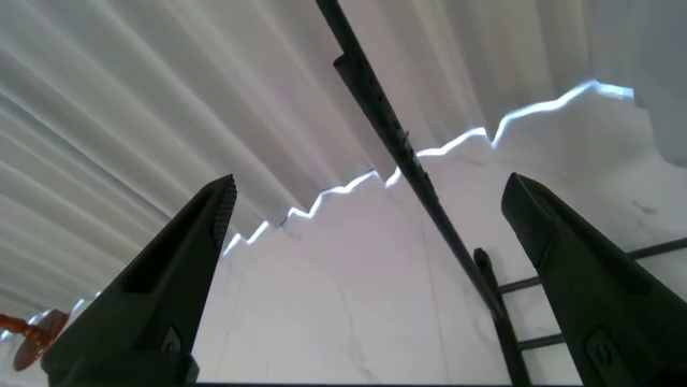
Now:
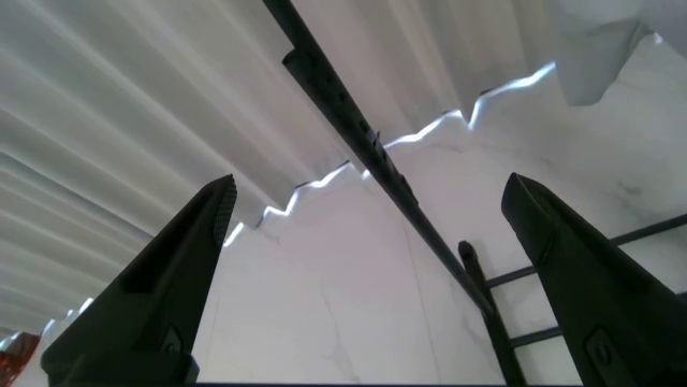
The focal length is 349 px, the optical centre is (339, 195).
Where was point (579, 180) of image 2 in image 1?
[595, 198]
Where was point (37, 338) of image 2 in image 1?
[66, 316]
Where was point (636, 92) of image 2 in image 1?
[657, 119]
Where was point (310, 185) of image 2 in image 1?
[335, 190]
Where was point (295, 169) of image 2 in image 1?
[322, 173]
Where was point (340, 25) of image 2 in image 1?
[376, 41]
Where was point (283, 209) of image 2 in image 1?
[307, 211]
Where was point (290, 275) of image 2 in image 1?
[310, 272]
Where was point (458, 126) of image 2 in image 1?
[482, 143]
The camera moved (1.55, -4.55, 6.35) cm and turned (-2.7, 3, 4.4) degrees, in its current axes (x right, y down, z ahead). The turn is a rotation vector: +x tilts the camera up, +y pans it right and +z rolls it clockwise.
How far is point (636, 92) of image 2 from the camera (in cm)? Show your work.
In image 1: (657, 119)
Lens distortion: small
Without the rotation = (657, 119) rotated by (2.7, -3, -4.4) degrees = (622, 83)
Shift in x = 622 - 636 = -14 px
Pixels from centre = 622 - 339 = 283 px
Depth = (focal length * move right - pixels from centre * move ahead) / shift = (349 * 1.55 - 283 * 6.35) / (-14) = (540.95 - 1797.05) / (-14) = -1256.1 / (-14) = 89.7 cm
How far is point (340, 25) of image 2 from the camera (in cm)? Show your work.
In image 1: (376, 41)
Lens distortion: small
Without the rotation = (376, 41) rotated by (2.7, -3, -4.4) degrees = (345, 20)
Shift in x = 345 - 340 = 5 px, too small to triangulate
Depth ~ 97.4 cm
